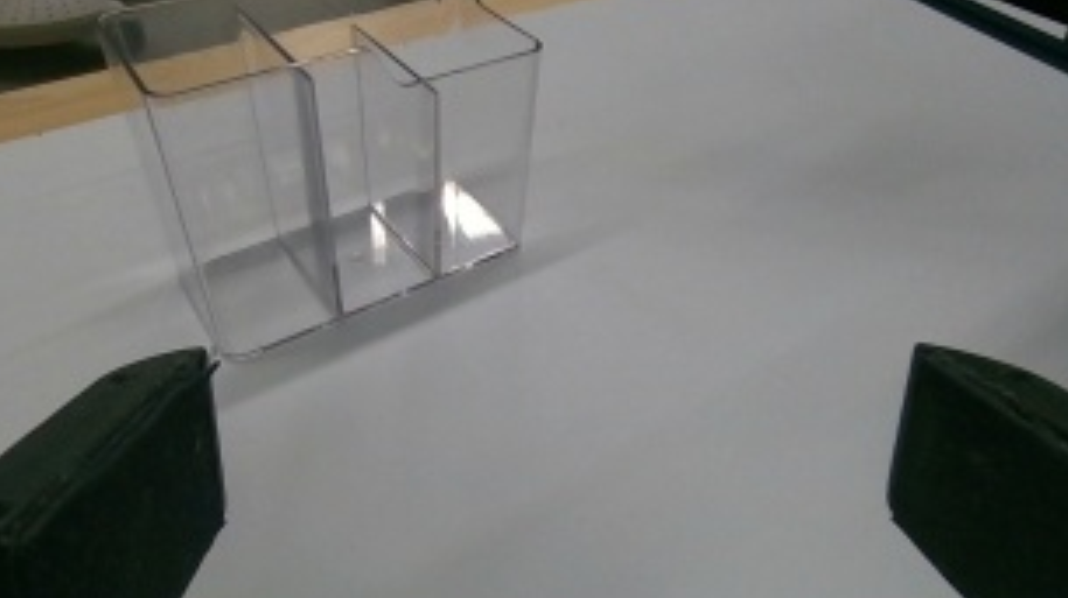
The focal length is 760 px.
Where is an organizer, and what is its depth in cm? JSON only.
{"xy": [334, 82], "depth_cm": 21.6}
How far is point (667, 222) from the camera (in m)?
0.33
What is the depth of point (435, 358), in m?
0.27
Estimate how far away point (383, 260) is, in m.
0.27
